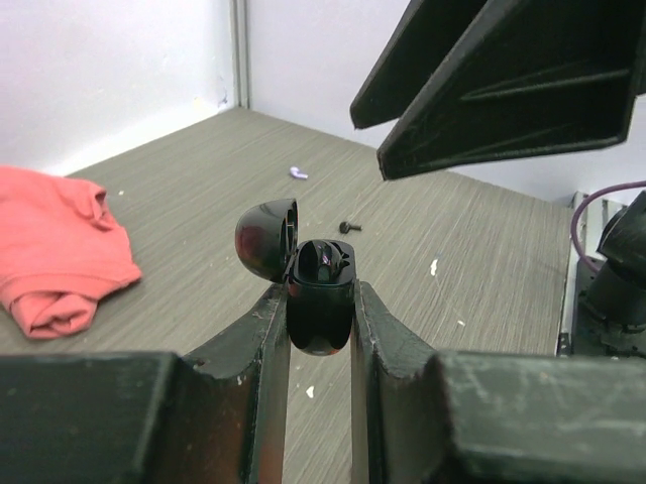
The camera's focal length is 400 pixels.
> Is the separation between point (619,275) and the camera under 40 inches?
Yes
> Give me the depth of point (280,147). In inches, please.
29.1 inches
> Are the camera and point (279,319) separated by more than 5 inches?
No
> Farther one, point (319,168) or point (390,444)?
Point (319,168)
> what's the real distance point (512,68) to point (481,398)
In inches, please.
5.0 inches
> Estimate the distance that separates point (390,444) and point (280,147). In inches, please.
28.2 inches
